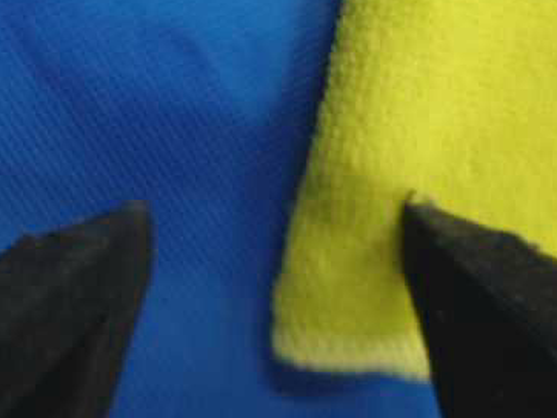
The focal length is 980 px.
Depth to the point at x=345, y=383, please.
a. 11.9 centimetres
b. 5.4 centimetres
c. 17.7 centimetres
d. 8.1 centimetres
c

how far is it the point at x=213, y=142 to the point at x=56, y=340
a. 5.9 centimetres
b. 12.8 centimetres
a

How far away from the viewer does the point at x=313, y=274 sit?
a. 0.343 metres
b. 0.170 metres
b

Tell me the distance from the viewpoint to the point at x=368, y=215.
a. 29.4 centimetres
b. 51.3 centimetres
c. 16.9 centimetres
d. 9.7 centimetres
c

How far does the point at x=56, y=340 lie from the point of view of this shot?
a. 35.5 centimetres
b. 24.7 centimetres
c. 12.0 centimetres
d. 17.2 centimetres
c

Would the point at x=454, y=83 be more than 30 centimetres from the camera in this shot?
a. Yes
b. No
b

